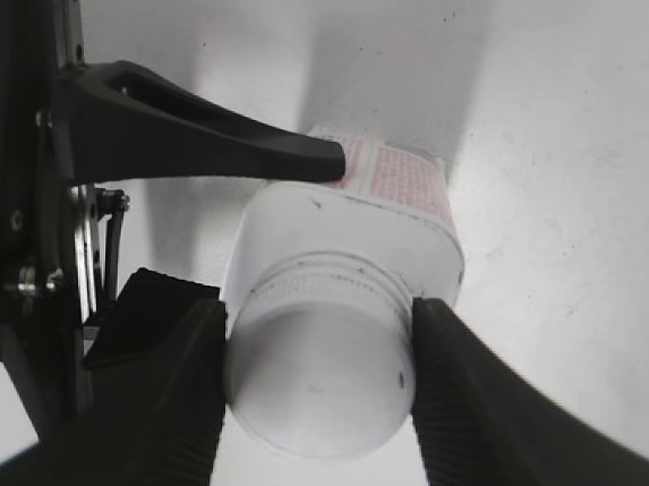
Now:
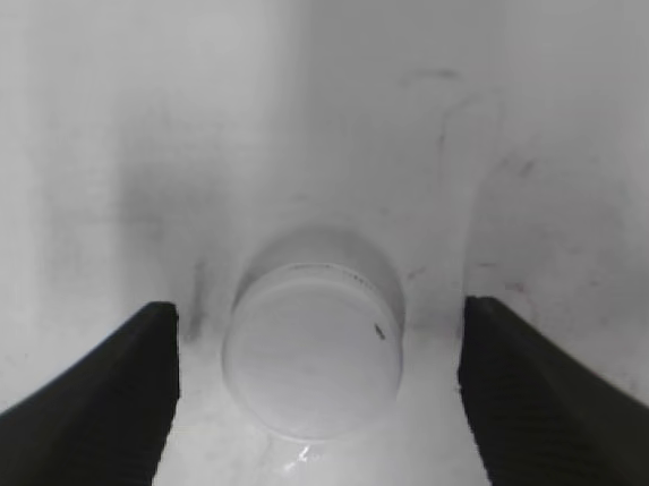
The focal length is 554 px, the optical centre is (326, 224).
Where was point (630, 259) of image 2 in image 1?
out of view
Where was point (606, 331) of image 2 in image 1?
out of view
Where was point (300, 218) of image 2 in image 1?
out of view
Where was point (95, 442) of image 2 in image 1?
on the gripper
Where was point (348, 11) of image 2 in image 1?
out of view
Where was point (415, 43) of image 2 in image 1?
out of view
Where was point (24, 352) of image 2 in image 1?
[640, 236]
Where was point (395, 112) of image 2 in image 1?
out of view
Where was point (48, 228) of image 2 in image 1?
out of view
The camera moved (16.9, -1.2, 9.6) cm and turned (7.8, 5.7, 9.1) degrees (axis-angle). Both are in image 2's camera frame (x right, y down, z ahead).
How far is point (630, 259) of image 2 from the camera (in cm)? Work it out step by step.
Same point in image 1: out of view, so can't triangulate
Depth: about 11.9 cm
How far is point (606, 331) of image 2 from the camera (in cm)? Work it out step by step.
Same point in image 1: out of view, so can't triangulate
Depth: about 12.3 cm
